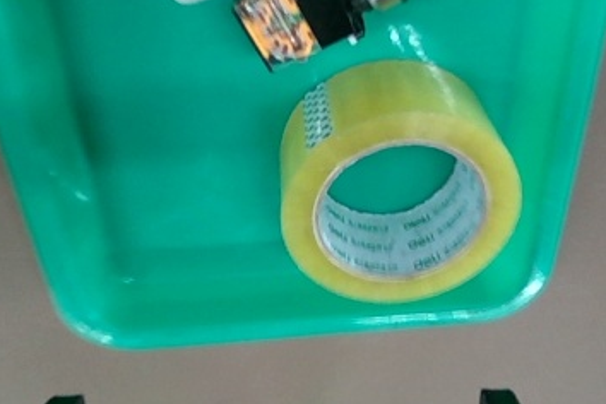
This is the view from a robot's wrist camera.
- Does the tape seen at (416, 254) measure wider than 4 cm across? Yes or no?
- Yes.
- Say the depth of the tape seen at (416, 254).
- 33.9 cm.
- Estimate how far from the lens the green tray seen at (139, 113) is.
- 31.7 cm.
